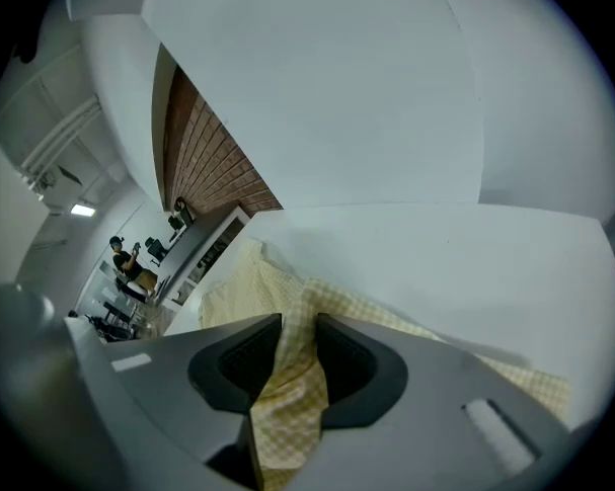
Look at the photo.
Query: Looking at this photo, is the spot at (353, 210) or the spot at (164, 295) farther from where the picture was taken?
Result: spot at (164, 295)
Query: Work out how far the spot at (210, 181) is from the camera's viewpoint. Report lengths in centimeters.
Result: 90.4
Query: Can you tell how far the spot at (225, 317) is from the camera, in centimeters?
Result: 24.3
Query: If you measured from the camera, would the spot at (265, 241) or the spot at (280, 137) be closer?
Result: spot at (280, 137)
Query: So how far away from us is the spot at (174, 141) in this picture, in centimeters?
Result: 68.8
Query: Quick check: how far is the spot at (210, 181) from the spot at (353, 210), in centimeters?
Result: 106.0
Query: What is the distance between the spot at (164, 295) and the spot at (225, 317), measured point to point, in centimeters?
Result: 75.0
